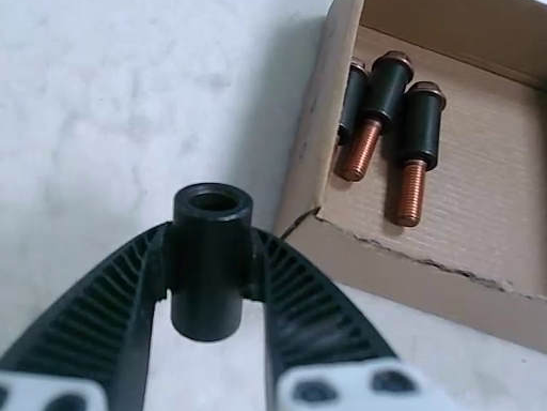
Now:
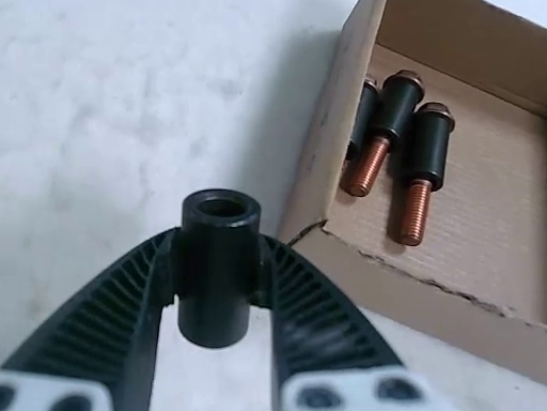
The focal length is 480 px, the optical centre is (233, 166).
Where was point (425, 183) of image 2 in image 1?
[420, 163]
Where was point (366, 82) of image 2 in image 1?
[354, 66]
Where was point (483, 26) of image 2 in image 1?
[468, 0]
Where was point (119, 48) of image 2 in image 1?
[103, 49]
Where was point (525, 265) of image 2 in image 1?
[525, 239]
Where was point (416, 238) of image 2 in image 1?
[413, 218]
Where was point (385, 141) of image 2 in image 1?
[376, 124]
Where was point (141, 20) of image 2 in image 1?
[124, 20]
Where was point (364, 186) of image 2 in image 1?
[359, 171]
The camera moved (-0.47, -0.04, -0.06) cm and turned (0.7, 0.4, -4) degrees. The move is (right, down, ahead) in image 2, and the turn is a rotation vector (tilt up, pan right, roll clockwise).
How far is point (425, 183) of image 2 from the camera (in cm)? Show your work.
Match in image 1: (420, 163)
Lens distortion: small
With the camera's turn undone = (420, 163) rotated by (-0.7, -0.4, 4) degrees = (416, 182)
Disparity in x = 416 − 425 = -9 px, too small to triangulate
Depth by eye ≈ 21.4 cm
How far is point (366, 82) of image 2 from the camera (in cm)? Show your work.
Match in image 1: (354, 66)
Lens distortion: small
With the camera's turn undone = (354, 66) rotated by (-0.7, -0.4, 4) degrees = (357, 81)
Disparity in x = 357 − 366 = -9 px, too small to triangulate
Depth by eye ≈ 22.7 cm
